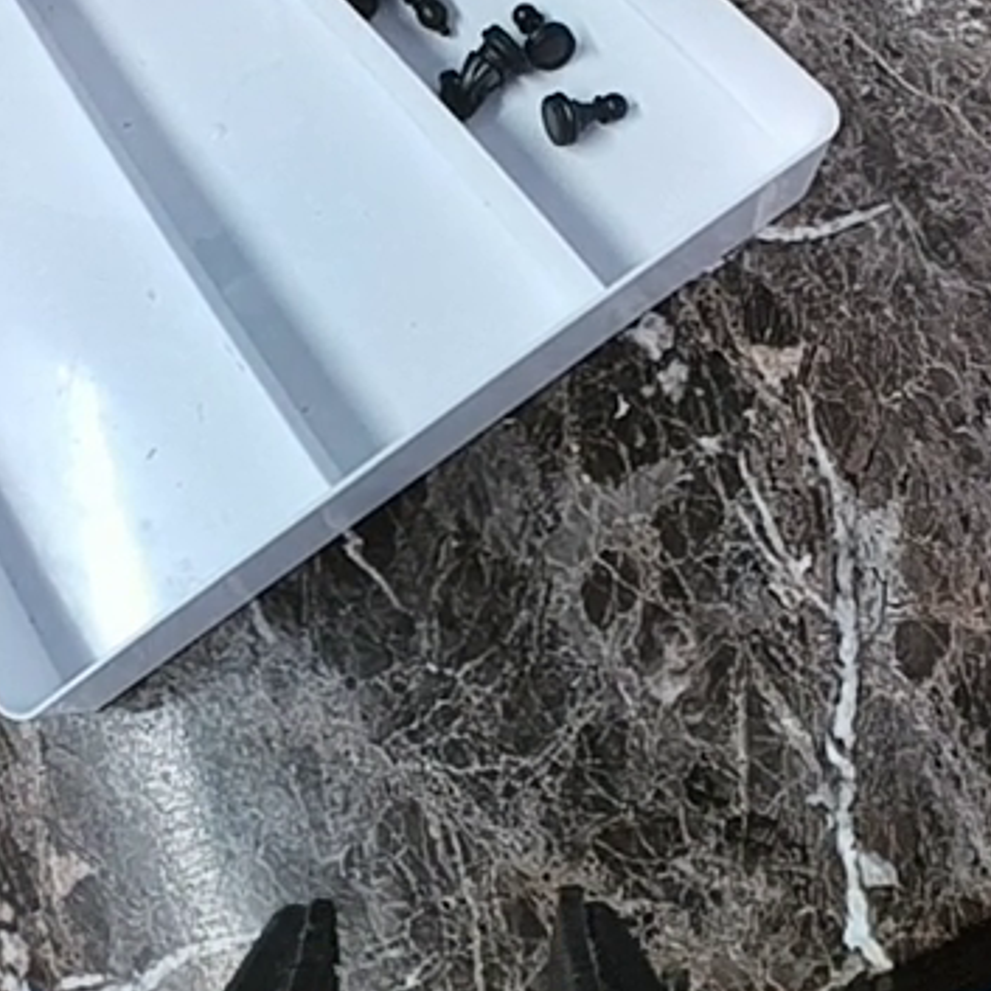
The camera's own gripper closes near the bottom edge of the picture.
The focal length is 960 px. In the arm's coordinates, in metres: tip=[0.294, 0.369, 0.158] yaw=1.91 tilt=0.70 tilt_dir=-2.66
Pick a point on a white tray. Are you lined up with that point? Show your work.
White tray: pixel (175, 270)
Going straight down, the gripper lands at: (515, 798)
Offset right in the image ≈ -0.098 m
Offset up in the image ≈ 0.149 m
Image right, in the arm's axes = (cos(yaw), sin(yaw)) = (cos(1.91), sin(1.91)) = (-0.333, 0.943)
Image up, in the arm's axes = (-sin(yaw), cos(yaw)) = (-0.943, -0.333)
Move = offset right × image right + offset up × image up = -0.098 × (-0.333, 0.943) + 0.149 × (-0.943, -0.333) = (-0.108, -0.142) m
New position = tip + move = (0.294, 0.369) + (-0.108, -0.142) = (0.186, 0.227) m
Distance to move = √((-0.108)² + (-0.142)²) = 0.178 m
Lined up (within 0.02 m)? 0.178 ≥ 0.02, so no
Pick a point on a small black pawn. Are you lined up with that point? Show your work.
Small black pawn: pixel (568, 119)
Going straight down, the gripper lands at: (515, 798)
Offset right in the image ≈ 0.020 m
Offset up in the image ≈ 0.184 m
Image right, in the arm's axes = (cos(yaw), sin(yaw)) = (cos(1.91), sin(1.91)) = (-0.333, 0.943)
Image up, in the arm's axes = (-sin(yaw), cos(yaw)) = (-0.943, -0.333)
Move = offset right × image right + offset up × image up = 0.020 × (-0.333, 0.943) + 0.184 × (-0.943, -0.333) = (-0.180, -0.042) m
New position = tip + move = (0.294, 0.369) + (-0.180, -0.042) = (0.114, 0.327) m
Distance to move = √((-0.180)² + (-0.042)²) = 0.185 m
Lined up (within 0.02 m)? 0.185 ≥ 0.02, so no
